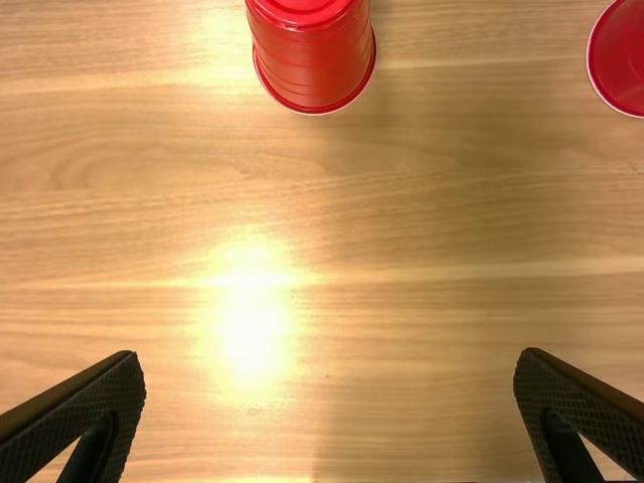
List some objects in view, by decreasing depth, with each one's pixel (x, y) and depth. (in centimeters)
1. red plastic cup: [615, 52], 27.6 cm
2. red plastic cup: [313, 56], 22.3 cm

